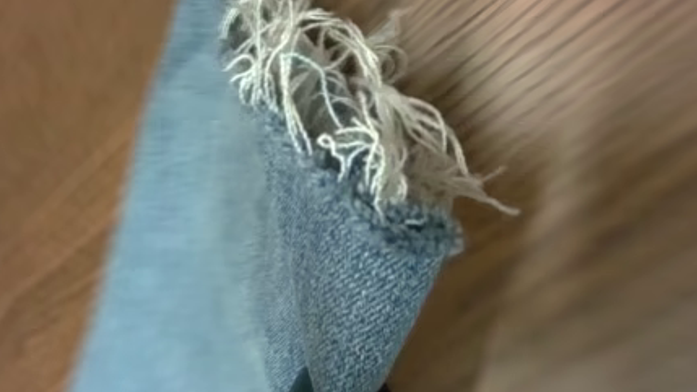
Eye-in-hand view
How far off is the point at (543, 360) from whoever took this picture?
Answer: 15.2 cm
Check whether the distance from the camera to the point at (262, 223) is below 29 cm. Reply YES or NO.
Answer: YES
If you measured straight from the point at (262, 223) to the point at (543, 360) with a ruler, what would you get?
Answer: 9.6 cm
